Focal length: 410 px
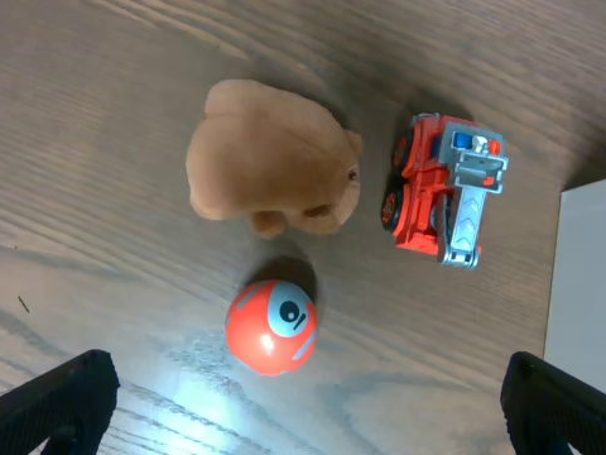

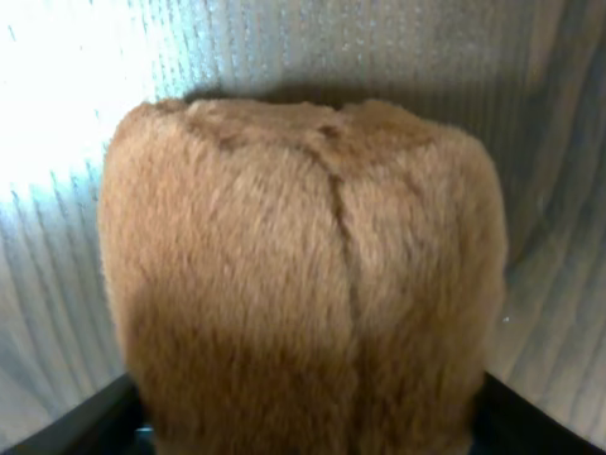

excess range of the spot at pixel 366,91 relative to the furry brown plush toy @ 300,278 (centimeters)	4.9
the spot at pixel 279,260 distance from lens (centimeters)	7.3
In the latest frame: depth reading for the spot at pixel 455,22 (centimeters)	11.4
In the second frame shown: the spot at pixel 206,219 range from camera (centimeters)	7.5
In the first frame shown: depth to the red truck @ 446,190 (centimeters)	24.5
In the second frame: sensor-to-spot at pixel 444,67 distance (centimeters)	11.9
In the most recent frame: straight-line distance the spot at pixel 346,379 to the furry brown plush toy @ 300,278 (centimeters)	1.9
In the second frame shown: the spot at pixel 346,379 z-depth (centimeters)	7.0
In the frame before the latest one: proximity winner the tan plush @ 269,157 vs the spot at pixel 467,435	tan plush @ 269,157
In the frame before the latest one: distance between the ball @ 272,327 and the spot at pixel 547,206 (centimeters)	23.3
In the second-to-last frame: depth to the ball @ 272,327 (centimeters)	23.5
